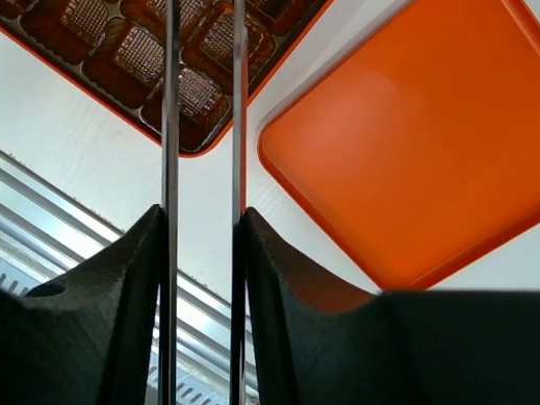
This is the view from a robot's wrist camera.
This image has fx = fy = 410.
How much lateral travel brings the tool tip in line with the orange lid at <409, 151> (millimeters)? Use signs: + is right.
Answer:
143
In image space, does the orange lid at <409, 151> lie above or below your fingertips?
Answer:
above
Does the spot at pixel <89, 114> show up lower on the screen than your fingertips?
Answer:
no
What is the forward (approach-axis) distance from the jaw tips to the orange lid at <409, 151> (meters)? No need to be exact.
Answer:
0.11
